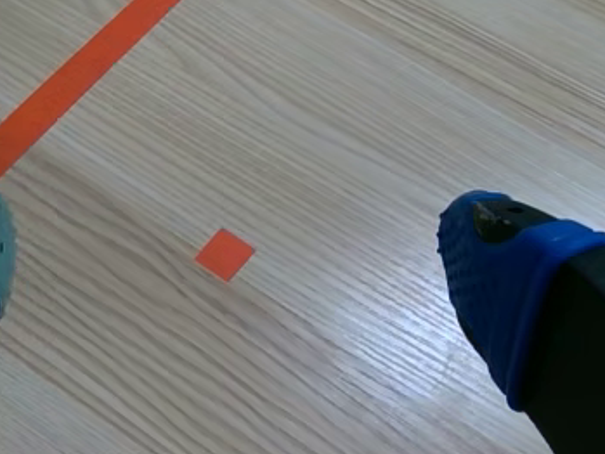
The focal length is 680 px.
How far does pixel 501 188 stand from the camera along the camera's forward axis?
0.344 m

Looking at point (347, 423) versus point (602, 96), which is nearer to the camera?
point (347, 423)

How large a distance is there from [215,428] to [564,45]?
0.942 feet

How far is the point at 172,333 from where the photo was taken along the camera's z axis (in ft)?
0.957

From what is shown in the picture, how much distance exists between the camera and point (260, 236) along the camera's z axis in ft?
1.037

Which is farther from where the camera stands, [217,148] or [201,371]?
[217,148]

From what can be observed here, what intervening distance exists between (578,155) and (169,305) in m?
0.225

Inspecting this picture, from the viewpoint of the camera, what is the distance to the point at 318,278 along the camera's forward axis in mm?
311

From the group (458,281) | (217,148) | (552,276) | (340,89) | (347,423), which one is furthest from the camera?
(340,89)

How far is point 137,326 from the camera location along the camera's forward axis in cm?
29.1

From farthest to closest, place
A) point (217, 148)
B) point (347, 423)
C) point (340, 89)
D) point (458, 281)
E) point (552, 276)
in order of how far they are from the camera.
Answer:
point (340, 89)
point (217, 148)
point (347, 423)
point (458, 281)
point (552, 276)

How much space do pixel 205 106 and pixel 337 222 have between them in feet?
0.295

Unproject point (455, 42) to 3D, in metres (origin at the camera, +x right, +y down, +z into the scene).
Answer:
(0.086, -0.105, 0.381)

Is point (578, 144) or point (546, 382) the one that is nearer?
point (546, 382)

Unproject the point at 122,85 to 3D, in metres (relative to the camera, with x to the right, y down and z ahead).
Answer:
(-0.092, -0.072, 0.340)

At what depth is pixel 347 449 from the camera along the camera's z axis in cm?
28.2

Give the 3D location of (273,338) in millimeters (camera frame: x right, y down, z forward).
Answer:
(-13, 48, 297)

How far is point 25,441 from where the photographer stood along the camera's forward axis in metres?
0.267

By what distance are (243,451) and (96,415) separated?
61 mm

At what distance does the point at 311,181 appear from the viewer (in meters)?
0.332

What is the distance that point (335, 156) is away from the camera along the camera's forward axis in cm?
33.9

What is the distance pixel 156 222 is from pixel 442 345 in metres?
0.141

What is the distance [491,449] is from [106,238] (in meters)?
0.190
